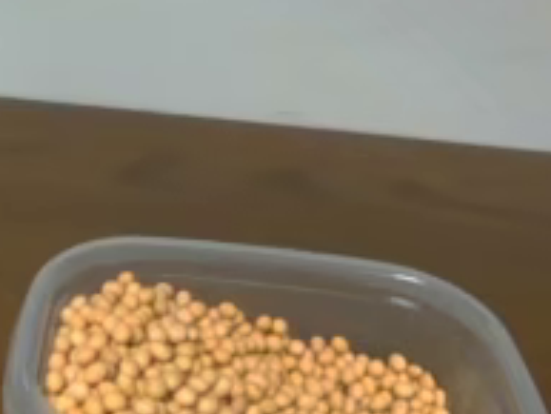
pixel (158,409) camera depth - 27.0 cm.
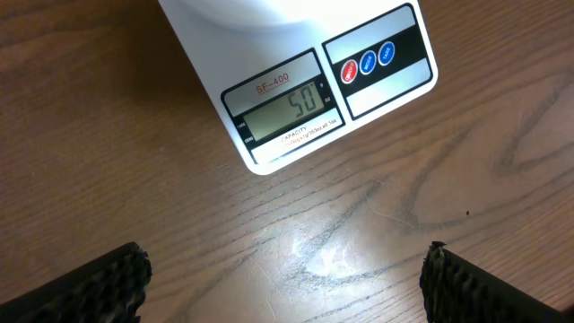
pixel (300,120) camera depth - 19.4 cm.
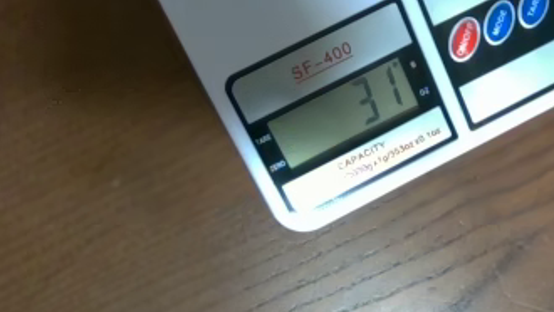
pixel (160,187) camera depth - 21.2 cm.
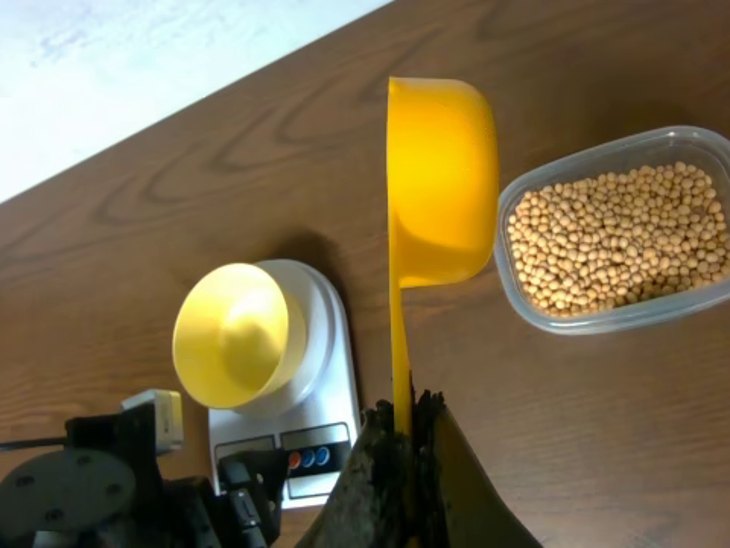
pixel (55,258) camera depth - 68.6 cm.
